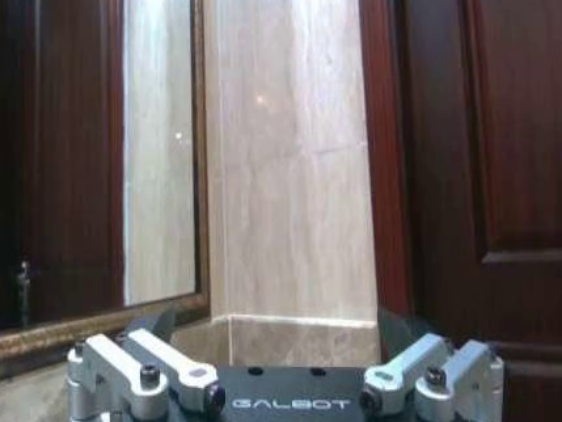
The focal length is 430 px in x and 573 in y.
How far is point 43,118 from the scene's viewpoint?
1.59 metres

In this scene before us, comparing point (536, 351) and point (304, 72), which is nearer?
point (536, 351)

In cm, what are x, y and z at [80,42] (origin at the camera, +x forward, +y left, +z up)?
(149.6, 73.9, 46.4)

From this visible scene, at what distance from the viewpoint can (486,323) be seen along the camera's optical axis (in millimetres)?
916

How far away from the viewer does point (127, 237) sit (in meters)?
1.24

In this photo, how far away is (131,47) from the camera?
1.28m

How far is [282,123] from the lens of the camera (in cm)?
103.8

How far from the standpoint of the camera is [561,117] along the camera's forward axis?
860mm

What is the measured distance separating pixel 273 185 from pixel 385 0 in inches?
15.81

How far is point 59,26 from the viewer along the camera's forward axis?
5.099ft

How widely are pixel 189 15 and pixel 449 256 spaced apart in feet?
2.42

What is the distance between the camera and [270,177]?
1.04 m

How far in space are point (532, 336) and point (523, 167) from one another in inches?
9.91

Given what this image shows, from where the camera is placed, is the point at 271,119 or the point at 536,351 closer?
the point at 536,351

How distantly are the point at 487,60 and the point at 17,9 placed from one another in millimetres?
1691

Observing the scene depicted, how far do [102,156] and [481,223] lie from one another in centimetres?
115.9

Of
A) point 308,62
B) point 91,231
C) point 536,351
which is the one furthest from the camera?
point 91,231

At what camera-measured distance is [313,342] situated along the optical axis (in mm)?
965

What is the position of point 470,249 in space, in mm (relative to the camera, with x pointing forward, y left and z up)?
(929, -398, -60)

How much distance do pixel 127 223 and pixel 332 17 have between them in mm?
730

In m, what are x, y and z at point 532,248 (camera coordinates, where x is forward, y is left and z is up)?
(0.882, -0.499, -0.054)

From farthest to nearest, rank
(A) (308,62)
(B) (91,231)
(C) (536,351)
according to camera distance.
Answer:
(B) (91,231) → (A) (308,62) → (C) (536,351)

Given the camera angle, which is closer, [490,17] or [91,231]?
[490,17]
